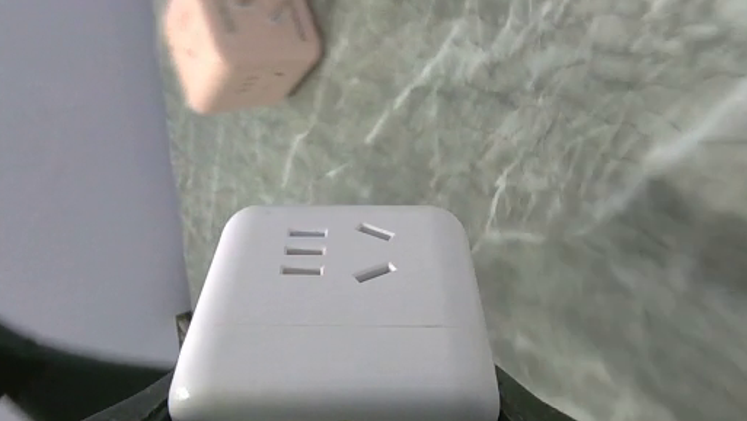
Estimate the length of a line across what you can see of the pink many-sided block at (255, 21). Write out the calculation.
Actual size ≈ 7.6 cm
Edge pixels: (167, 49), (309, 5)
Apparent size = √((309 - 167)² + (49 - 5)²) = 149 px
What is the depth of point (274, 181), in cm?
37.5
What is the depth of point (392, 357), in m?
0.10
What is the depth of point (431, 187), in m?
0.25
